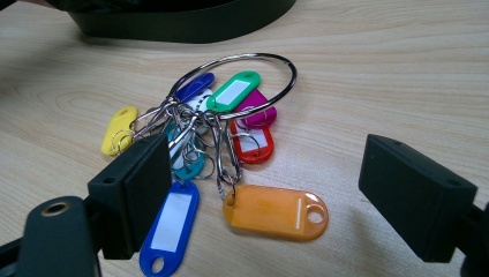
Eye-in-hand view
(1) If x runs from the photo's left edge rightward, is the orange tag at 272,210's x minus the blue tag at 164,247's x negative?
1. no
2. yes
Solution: 1.
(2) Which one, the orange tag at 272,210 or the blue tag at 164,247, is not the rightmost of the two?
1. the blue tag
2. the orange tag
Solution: 1.
